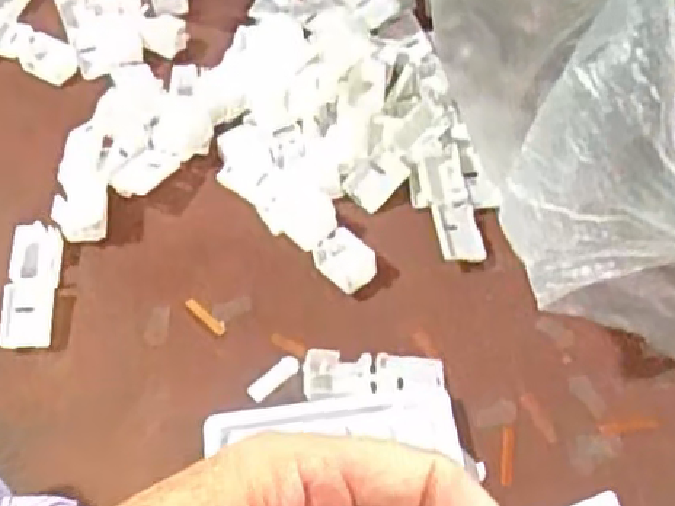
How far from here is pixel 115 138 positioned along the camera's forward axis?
1.353 ft

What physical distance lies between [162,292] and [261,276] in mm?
42

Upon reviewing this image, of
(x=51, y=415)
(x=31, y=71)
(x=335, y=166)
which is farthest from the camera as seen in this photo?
(x=31, y=71)

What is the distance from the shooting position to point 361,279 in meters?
0.381

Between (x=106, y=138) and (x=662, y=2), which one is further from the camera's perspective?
(x=106, y=138)

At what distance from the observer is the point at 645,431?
1.161 ft

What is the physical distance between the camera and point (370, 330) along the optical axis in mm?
369

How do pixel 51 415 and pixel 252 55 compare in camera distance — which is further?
pixel 252 55

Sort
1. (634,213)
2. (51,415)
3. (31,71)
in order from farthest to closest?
(31,71) > (51,415) > (634,213)

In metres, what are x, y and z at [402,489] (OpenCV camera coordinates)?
(0.018, 0.064, 0.244)

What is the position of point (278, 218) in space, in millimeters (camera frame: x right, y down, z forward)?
(-26, -15, 396)

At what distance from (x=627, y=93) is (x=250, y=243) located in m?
0.179

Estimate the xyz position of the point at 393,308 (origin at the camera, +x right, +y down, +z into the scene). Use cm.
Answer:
(2.3, 2.3, 37.7)

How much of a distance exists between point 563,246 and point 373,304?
10.3 cm

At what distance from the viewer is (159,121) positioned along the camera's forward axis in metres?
0.415

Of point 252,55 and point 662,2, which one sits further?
point 252,55

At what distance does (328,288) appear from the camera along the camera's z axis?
0.380 metres

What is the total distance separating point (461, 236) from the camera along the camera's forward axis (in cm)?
39.0

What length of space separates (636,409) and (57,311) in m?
0.240

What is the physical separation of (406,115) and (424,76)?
0.045 meters

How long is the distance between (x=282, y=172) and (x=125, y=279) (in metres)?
0.084

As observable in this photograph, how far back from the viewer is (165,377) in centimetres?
35.9

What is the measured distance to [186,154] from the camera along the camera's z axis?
0.412 m
